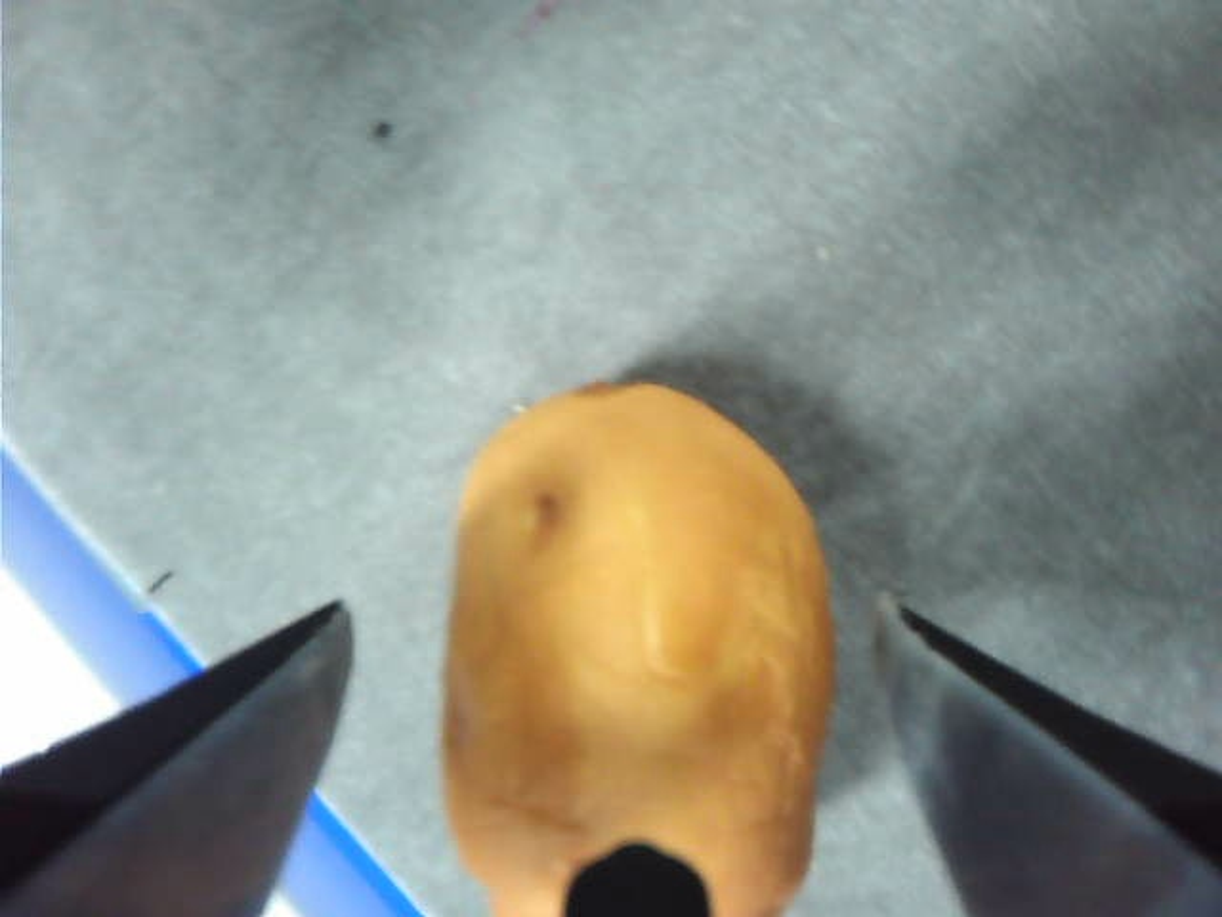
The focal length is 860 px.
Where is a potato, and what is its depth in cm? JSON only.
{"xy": [638, 660], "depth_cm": 10.0}
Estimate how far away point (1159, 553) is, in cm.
14.5
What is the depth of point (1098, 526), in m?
0.146
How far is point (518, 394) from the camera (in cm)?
16.0
